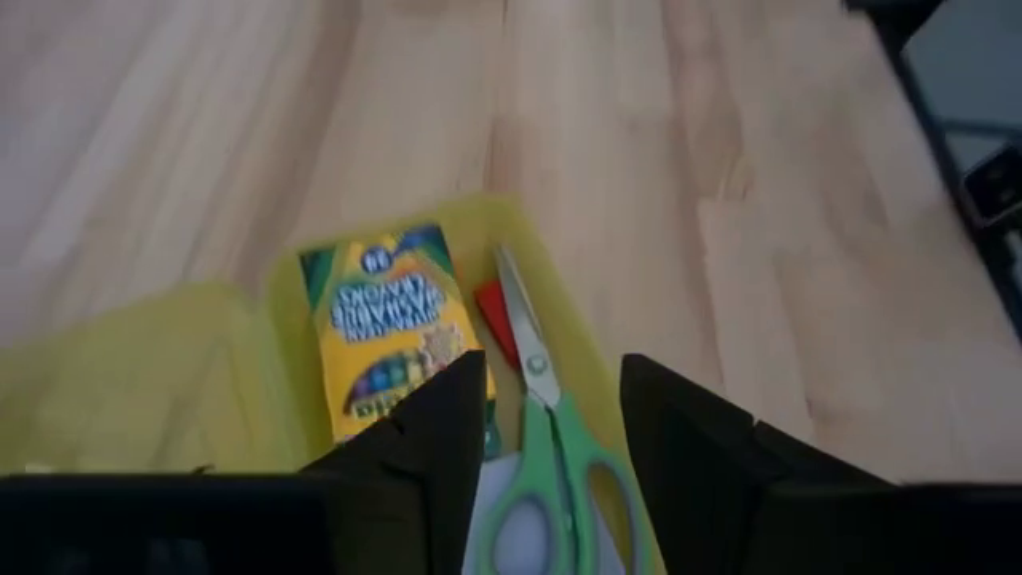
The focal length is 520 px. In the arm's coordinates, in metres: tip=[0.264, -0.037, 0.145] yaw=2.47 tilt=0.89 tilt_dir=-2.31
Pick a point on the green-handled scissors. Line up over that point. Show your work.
Green-handled scissors: pixel (551, 456)
Where the gripper would land: (509, 500)
Gap right in the picture ≈ 0.020 m
Gap up in the picture ≈ 0.020 m
Picture right, in the arm's axes = (cos(yaw), sin(yaw)) = (cos(2.47), sin(2.47)) = (-0.783, 0.622)
Picture up, in the arm's axes = (-sin(yaw), cos(yaw)) = (-0.622, -0.783)
Move = gap right * picture right + gap up * picture up = 0.020 * (-0.783, 0.622) + 0.020 * (-0.622, -0.783) = (-0.028, -0.003) m
Target = tip + move = (0.264, -0.037) + (-0.028, -0.003) = (0.236, -0.040) m
Length of the move = sqrt((-0.028)^2 + (-0.003)^2) = 0.028 m
Lined up before the move (within 0.02 m)? 0.028 >= 0.02, so no
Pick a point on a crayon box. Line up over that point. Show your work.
Crayon box: pixel (380, 326)
Where the gripper would land: (509, 500)
Gap right in the picture ≈ -0.063 m
Gap up in the picture ≈ 0.071 m
Picture right, in the arm's axes = (cos(yaw), sin(yaw)) = (cos(2.47), sin(2.47)) = (-0.783, 0.622)
Picture up, in the arm's axes = (-sin(yaw), cos(yaw)) = (-0.622, -0.783)
Move = gap right * picture right + gap up * picture up = -0.063 * (-0.783, 0.622) + 0.071 * (-0.622, -0.783) = (0.005, -0.095) m
Target = tip + move = (0.264, -0.037) + (0.005, -0.095) = (0.269, -0.132) m
Length of the move = sqrt(0.005^2 + (-0.095)^2) = 0.095 m
Lined up before the move (within 0.02 m)? 0.095 >= 0.02, so no
